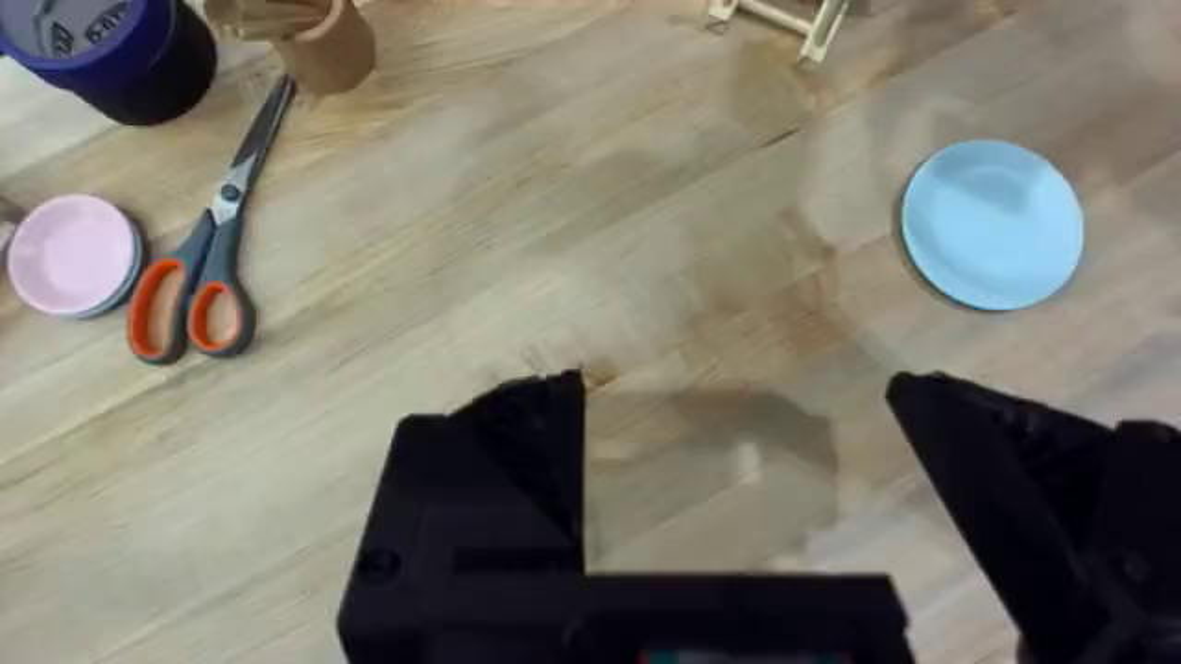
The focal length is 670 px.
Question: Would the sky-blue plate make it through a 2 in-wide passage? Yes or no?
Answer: no

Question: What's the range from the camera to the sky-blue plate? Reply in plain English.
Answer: The distance between the camera and the sky-blue plate comes out to 17.2 in.

